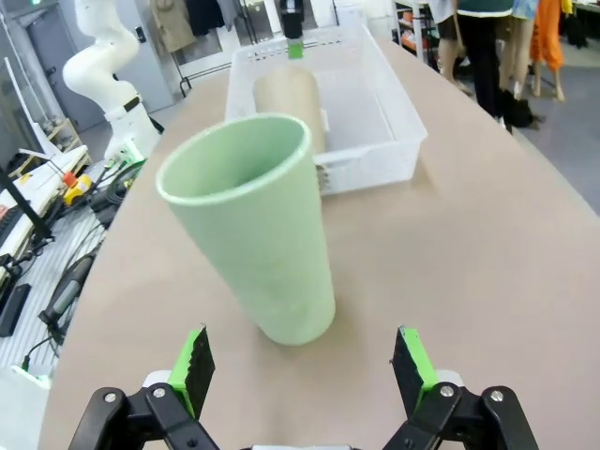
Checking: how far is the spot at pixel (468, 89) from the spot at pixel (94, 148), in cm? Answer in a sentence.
My estimate is 386.0 centimeters.
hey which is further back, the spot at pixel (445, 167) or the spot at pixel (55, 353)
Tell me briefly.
Farther: the spot at pixel (55, 353)
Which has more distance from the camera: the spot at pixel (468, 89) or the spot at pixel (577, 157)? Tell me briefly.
Probably the spot at pixel (468, 89).
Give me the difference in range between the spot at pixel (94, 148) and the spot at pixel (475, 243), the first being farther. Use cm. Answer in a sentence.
It's 305.9 centimeters deeper.
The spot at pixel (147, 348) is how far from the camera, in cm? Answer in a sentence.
It's roughly 28.8 centimeters from the lens.
